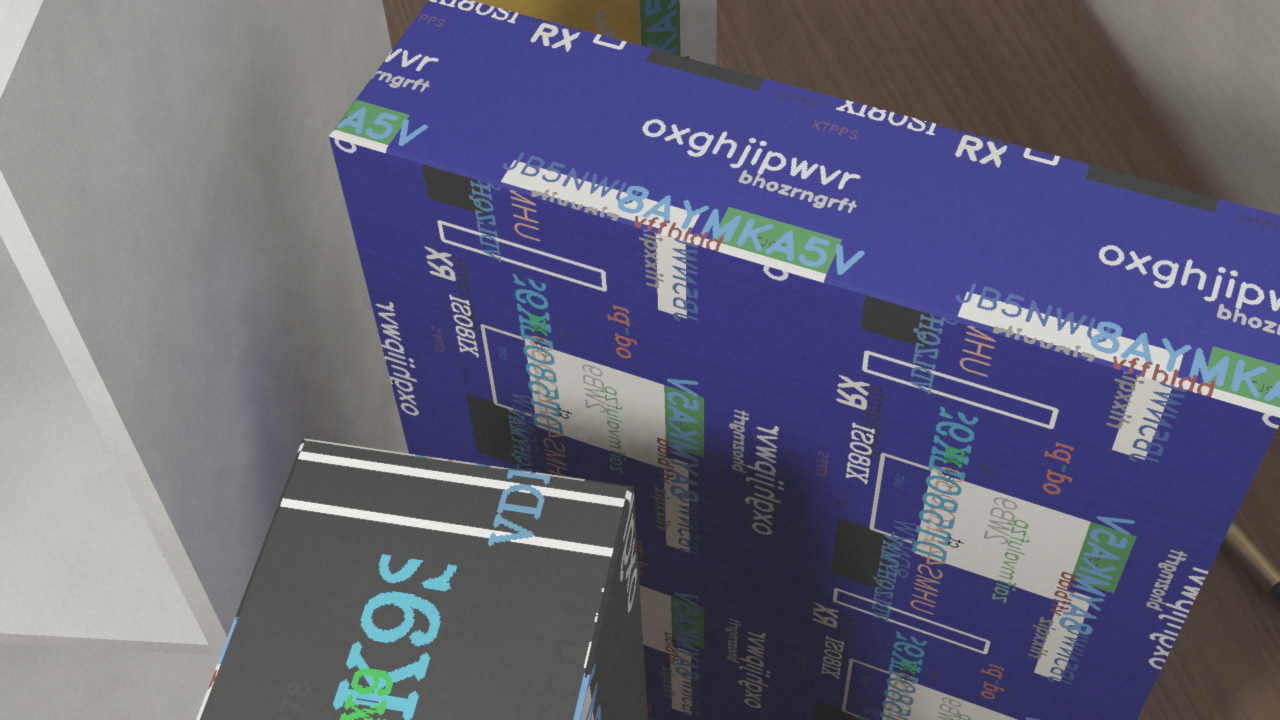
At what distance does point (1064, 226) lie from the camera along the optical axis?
33.8cm

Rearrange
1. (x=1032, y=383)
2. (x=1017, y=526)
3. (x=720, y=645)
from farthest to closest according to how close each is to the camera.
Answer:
(x=720, y=645), (x=1017, y=526), (x=1032, y=383)

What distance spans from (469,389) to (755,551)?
8.4 cm

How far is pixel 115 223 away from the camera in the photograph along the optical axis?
1.005ft

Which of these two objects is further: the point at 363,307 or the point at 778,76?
the point at 778,76

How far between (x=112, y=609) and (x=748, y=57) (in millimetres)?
448

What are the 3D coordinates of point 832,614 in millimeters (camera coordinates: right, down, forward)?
(50, 66, 433)

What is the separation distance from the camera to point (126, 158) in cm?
31.0

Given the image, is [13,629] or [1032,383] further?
[13,629]

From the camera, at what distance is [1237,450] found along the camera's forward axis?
321 millimetres

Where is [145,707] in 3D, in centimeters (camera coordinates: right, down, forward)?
(-16.7, 11.8, 56.2)

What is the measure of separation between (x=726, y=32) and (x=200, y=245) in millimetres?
453

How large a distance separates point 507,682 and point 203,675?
0.350m

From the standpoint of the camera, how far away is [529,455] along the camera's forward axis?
0.433 m

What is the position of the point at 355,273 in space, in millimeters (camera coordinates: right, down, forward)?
(-84, -25, 489)

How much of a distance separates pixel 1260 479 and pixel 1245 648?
2.83 inches

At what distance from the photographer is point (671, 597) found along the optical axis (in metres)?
0.462

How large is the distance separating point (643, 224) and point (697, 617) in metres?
0.160

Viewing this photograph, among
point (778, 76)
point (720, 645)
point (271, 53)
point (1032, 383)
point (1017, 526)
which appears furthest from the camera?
point (778, 76)

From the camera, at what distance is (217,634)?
382mm

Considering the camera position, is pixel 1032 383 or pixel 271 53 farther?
pixel 271 53

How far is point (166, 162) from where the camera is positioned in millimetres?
331

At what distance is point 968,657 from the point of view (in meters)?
0.422
